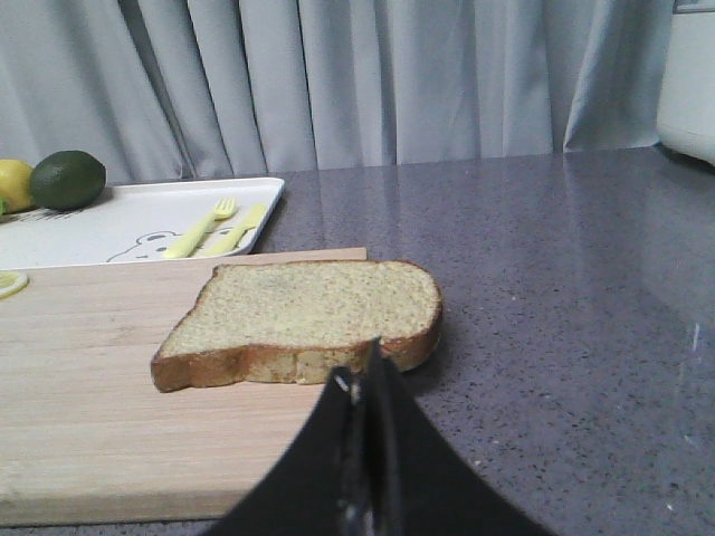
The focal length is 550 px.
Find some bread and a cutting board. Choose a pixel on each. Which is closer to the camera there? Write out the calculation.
Bread: at (307, 321), depth ≈ 28.5 cm
Cutting board: at (101, 413), depth ≈ 25.6 cm
Comparison: 25.6 < 28.5
Closer: cutting board
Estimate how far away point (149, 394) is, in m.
0.267
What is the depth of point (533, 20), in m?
0.668
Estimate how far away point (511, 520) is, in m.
0.062
